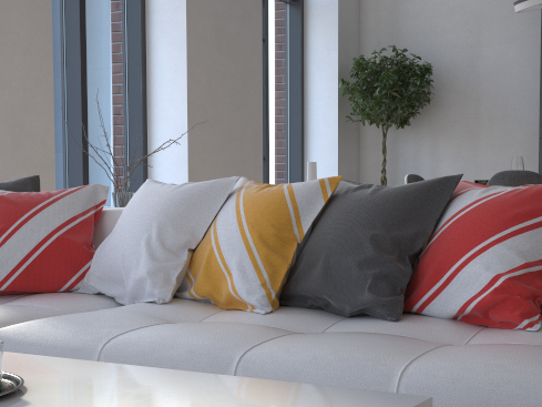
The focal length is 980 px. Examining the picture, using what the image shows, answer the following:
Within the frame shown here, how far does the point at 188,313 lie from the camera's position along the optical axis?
2951 mm

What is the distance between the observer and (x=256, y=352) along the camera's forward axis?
2.32m

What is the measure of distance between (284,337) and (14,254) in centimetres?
132

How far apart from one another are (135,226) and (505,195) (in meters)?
1.22

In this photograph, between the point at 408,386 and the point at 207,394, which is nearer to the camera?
the point at 207,394

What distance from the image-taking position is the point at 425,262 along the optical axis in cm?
276

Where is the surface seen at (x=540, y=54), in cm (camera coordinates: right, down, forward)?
(226, -124, 827)

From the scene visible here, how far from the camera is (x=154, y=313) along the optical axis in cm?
293

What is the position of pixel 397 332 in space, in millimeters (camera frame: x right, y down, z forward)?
(330, 336, 2547)

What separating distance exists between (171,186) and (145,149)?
363cm

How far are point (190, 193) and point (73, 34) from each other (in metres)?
3.42

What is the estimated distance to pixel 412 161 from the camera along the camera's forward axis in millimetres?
8854

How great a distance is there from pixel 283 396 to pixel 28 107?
412 centimetres

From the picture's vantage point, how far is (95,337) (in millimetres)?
2559

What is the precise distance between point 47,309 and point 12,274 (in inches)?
14.7

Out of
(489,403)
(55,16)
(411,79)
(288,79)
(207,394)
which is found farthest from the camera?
(288,79)

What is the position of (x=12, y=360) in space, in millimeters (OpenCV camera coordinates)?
(-530, 323, 2014)

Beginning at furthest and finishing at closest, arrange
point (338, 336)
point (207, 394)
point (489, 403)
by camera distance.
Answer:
point (338, 336) > point (489, 403) > point (207, 394)

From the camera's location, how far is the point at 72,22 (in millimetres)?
6348

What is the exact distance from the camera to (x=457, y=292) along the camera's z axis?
8.66 feet

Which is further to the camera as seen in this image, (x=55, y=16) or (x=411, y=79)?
(x=411, y=79)

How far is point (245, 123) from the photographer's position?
7388mm

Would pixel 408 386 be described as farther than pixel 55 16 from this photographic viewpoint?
No
